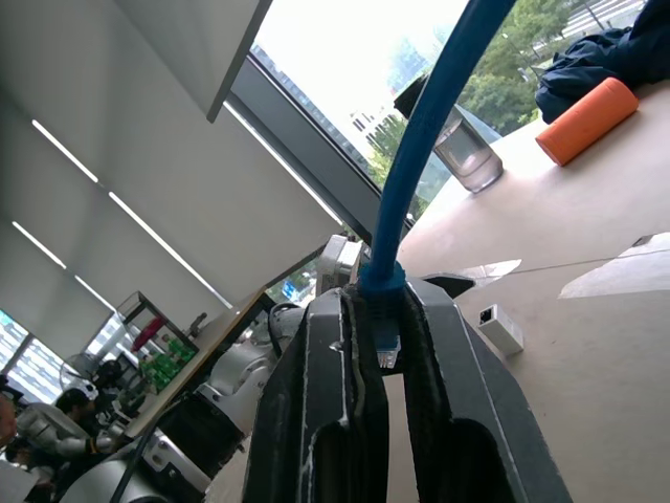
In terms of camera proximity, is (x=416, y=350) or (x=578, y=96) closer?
(x=416, y=350)

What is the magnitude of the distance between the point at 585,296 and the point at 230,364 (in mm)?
289

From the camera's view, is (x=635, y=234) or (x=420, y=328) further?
(x=635, y=234)

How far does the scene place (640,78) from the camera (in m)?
0.509

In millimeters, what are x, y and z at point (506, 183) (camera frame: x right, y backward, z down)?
(269, -630, -103)

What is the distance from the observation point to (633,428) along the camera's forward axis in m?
0.210

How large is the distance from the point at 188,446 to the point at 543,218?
417mm

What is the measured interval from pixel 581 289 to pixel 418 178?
11.88 inches

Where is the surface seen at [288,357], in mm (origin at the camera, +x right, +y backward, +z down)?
(-7, -71, 18)

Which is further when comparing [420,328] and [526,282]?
[526,282]

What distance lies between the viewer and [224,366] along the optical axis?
0.361m

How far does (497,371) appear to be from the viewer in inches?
2.57

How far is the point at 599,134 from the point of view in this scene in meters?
0.496

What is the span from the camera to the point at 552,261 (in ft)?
1.222

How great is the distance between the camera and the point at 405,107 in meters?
0.620

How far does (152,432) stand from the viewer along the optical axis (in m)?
0.320

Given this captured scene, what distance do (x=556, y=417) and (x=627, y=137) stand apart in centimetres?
36.1

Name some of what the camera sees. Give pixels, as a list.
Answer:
- small clear plug (386, 351)
